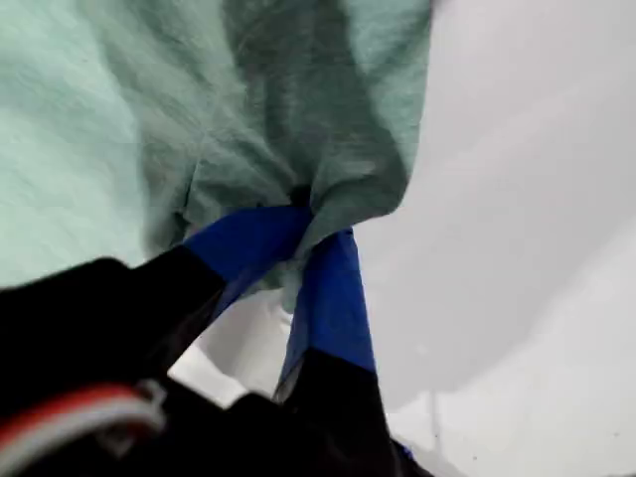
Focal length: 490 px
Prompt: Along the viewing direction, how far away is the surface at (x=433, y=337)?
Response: The surface at (x=433, y=337) sits 22.4 cm from the camera.

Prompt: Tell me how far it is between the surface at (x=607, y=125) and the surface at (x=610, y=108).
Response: The vector from the surface at (x=607, y=125) to the surface at (x=610, y=108) has a length of 0.5 cm.

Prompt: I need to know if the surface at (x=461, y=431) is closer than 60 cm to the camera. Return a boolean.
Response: True

